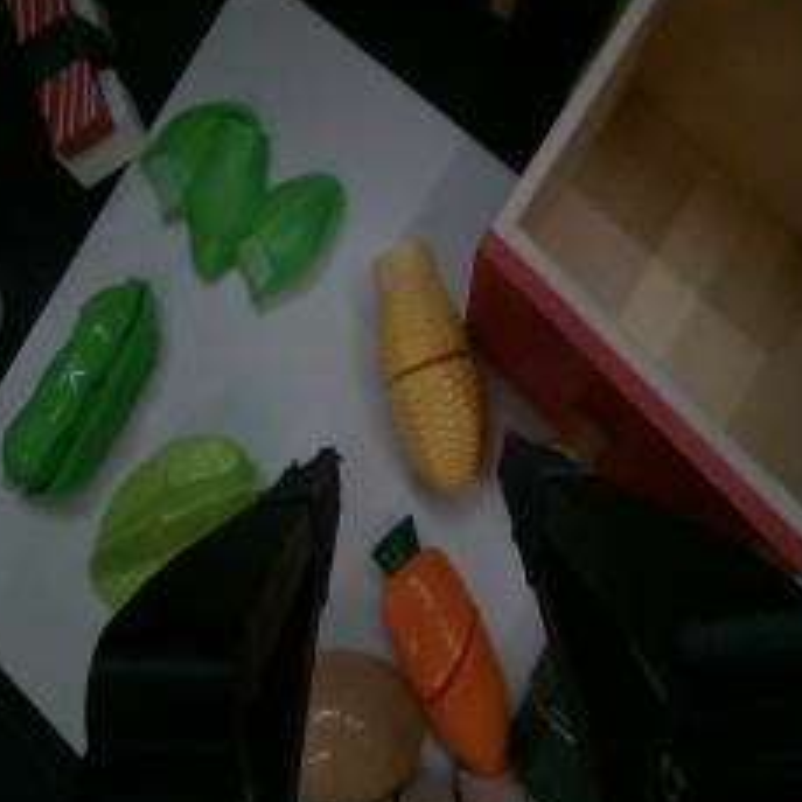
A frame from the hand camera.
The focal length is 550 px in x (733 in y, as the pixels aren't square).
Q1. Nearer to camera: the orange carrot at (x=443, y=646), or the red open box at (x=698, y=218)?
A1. orange carrot

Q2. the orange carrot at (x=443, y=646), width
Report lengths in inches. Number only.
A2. 1.2

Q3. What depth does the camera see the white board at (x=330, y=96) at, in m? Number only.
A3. 0.273

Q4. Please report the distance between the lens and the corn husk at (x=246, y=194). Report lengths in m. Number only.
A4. 0.256

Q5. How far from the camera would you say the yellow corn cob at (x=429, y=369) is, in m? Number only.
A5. 0.213

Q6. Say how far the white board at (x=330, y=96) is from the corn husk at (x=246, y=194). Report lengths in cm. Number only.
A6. 5.8

